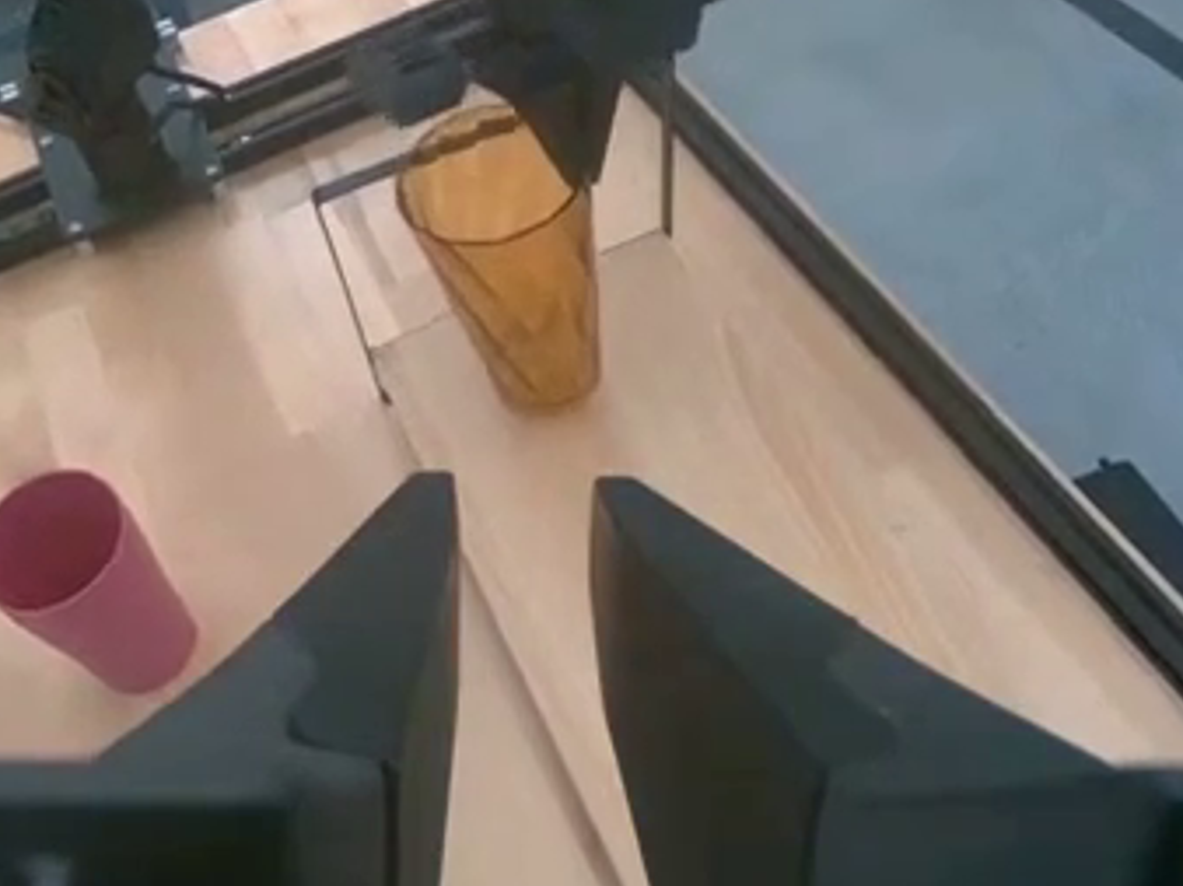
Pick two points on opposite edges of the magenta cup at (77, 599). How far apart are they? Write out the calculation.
Real size: about 6.4 cm
Edges: (41, 636), (143, 534)
Size in pixels = sqrt((143 - 41)^2 + (636 - 534)^2) = 144 px
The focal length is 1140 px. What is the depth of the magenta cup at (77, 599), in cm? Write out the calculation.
Depth = focal length * real size / size in pixels = 1140 * 6.4 / 144 = 50.7 cm
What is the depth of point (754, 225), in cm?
75.1
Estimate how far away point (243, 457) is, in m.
0.714
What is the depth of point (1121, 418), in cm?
146.2
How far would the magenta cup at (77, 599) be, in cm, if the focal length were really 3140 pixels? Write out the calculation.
Depth = focal length * real size / size in pixels = 3140 * 6.4 / 144 = 139.6 cm
